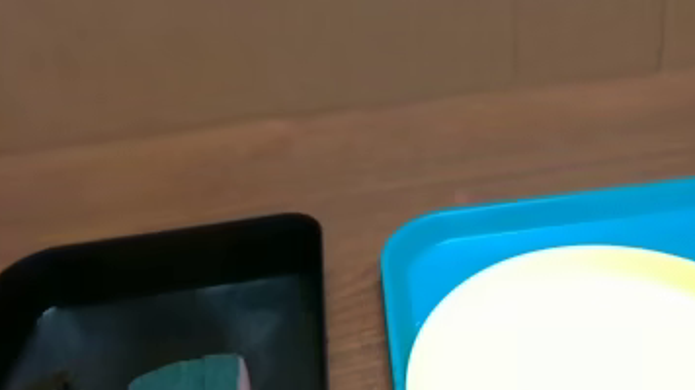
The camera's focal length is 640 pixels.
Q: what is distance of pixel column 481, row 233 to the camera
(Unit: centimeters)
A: Roughly 40.6 centimeters from the viewpoint.
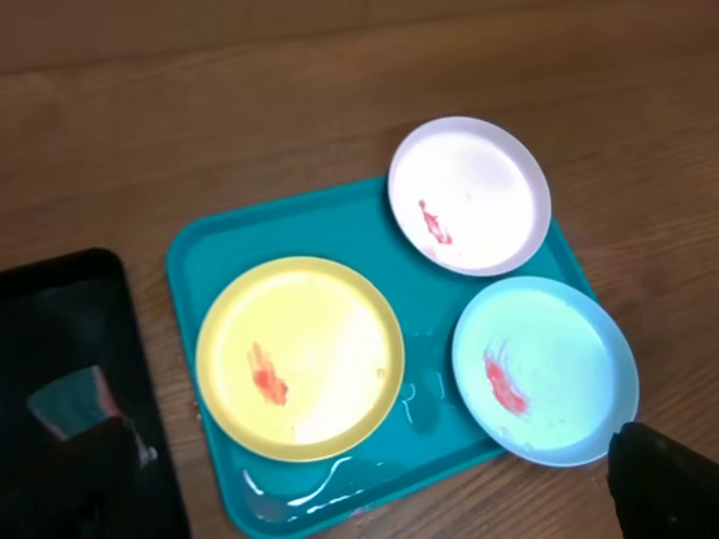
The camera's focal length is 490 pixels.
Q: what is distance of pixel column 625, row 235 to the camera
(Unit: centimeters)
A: Roughly 57.4 centimeters from the viewpoint.
